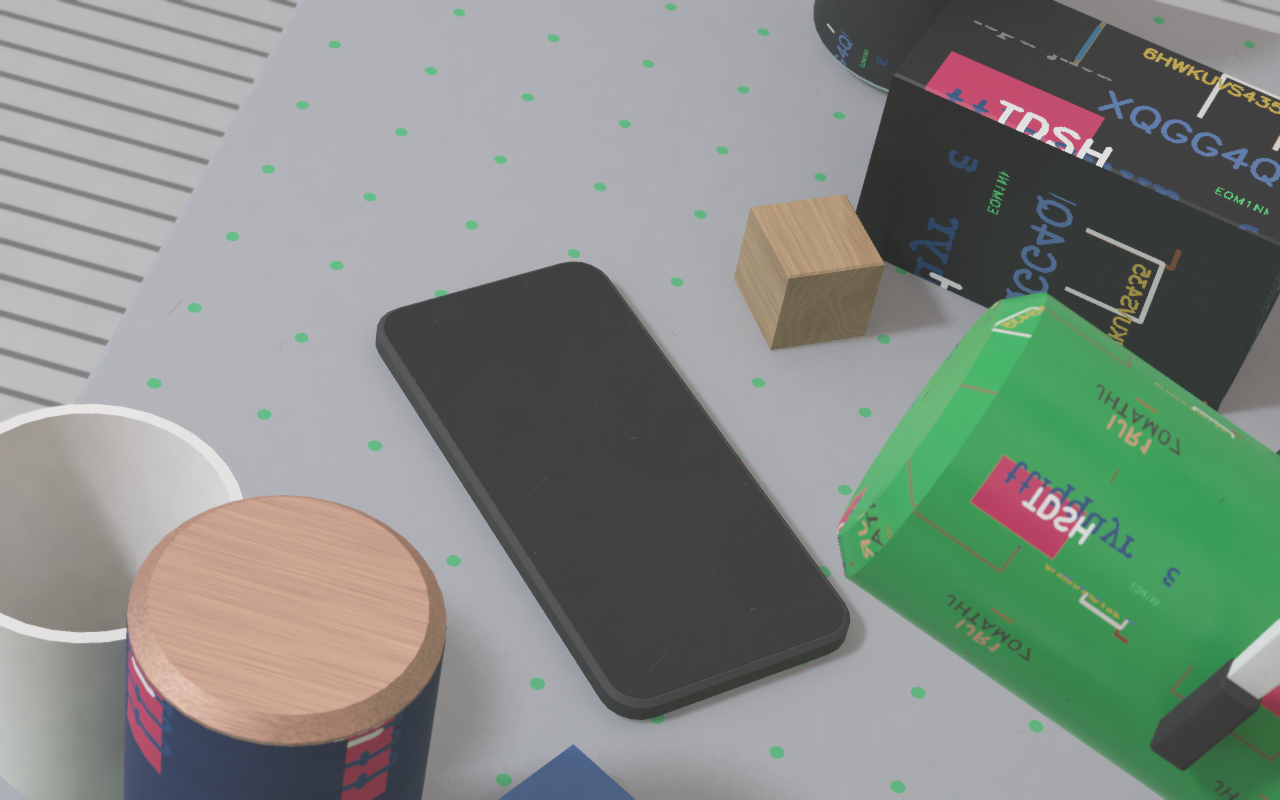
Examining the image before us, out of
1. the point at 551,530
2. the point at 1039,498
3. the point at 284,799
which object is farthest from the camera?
the point at 551,530

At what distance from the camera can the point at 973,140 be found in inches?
31.48

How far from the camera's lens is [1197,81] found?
0.817 meters

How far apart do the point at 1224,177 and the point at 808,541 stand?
0.163 metres

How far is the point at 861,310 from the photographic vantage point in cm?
81.1

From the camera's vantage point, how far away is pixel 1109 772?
0.720 meters

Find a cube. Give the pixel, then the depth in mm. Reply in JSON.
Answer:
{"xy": [808, 271], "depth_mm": 791}

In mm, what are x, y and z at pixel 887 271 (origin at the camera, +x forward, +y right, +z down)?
(843, 77, -40)

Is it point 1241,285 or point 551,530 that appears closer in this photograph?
point 551,530

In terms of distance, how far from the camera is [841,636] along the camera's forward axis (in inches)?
28.73

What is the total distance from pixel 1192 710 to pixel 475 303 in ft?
1.109

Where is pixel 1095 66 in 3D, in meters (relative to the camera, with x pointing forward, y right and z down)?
(0.815, 0.136, -0.100)

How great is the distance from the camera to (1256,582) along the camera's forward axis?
515mm

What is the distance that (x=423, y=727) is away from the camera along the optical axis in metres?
0.572

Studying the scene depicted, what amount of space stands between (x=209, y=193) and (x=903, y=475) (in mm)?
360

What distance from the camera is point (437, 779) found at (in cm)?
68.7

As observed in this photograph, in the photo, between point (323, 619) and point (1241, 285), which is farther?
point (1241, 285)

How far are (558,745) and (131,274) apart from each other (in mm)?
1438
